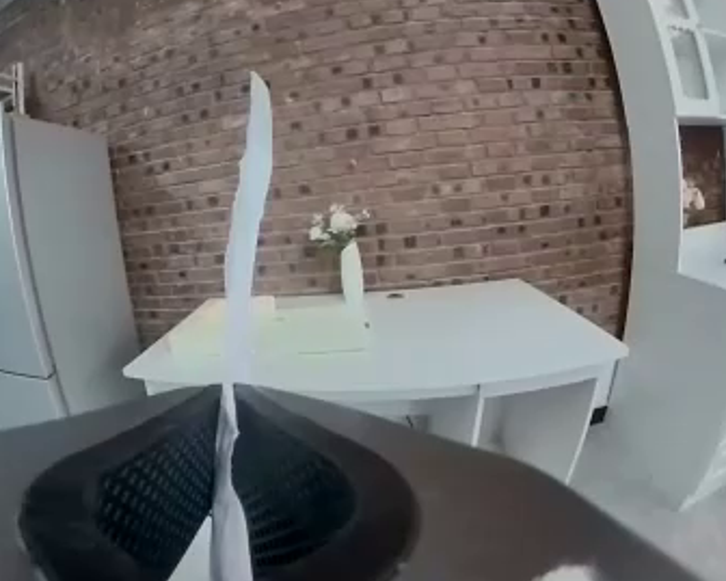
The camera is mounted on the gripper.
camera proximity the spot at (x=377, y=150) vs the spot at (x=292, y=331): spot at (x=292, y=331)
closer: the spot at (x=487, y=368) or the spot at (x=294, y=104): spot at (x=487, y=368)
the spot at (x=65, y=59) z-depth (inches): 32.9
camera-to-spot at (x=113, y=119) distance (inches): 38.3
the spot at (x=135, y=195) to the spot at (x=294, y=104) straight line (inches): 30.3
